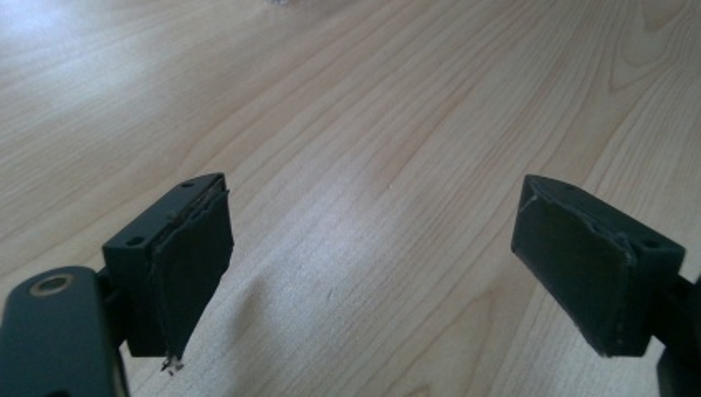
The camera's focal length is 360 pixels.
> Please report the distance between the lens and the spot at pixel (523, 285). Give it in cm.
13.1
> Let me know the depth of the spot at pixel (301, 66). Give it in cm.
18.1
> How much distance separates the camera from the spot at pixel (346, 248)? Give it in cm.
13.4
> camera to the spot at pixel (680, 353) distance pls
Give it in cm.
6.2
